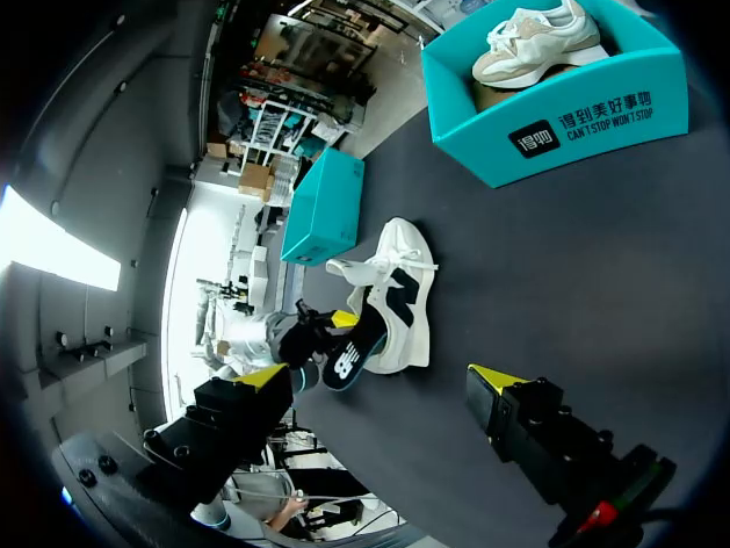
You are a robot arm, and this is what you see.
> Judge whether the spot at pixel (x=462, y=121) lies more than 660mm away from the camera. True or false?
false
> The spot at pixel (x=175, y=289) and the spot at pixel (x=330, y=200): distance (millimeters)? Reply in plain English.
The spot at pixel (x=330, y=200) lies at a distance from the spot at pixel (x=175, y=289) of about 4695mm.
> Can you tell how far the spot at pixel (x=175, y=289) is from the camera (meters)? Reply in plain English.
The z-distance from the camera to the spot at pixel (x=175, y=289) is 3.670m.
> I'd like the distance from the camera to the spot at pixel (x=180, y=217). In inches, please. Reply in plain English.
The depth of the spot at pixel (x=180, y=217) is 149.6in.
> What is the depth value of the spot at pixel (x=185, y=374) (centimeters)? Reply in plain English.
The camera is separated from the spot at pixel (x=185, y=374) by 177.0cm.
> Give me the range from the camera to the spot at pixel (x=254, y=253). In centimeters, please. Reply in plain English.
The camera sees the spot at pixel (x=254, y=253) at a depth of 251.4cm.
